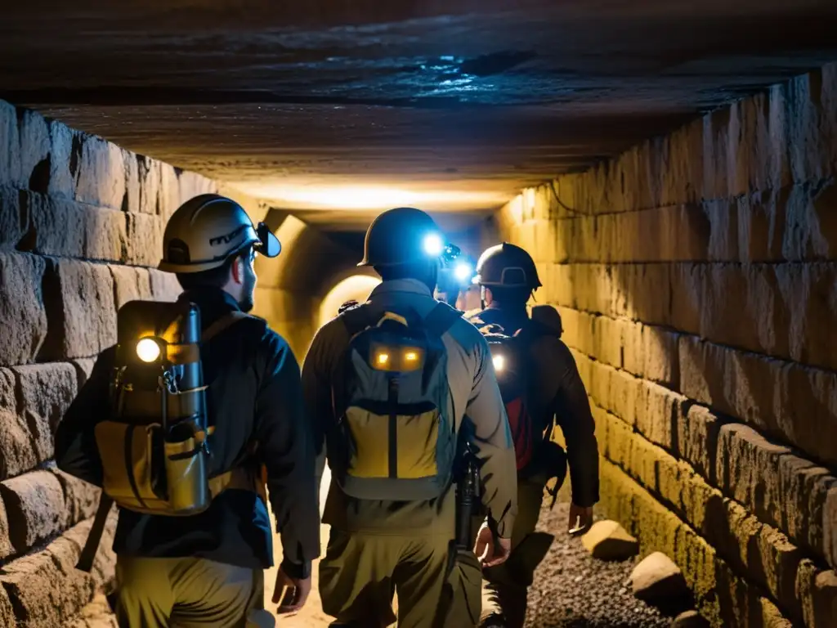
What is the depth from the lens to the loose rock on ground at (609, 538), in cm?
594.5
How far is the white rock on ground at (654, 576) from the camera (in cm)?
512.9
